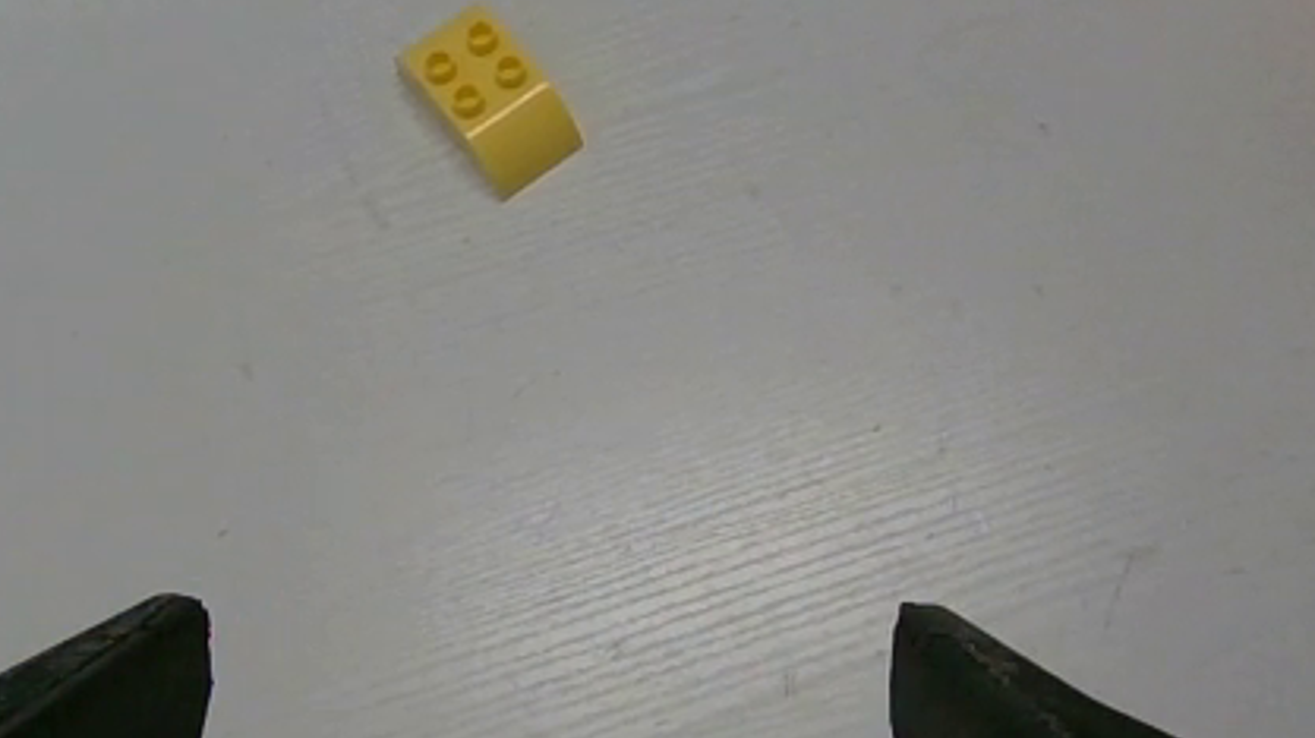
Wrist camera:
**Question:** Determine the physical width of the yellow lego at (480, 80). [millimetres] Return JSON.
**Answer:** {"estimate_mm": 32}

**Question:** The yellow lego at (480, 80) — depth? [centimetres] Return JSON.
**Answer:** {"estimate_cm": 38.5}

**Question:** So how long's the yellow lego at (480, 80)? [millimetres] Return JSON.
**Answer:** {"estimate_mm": 56}

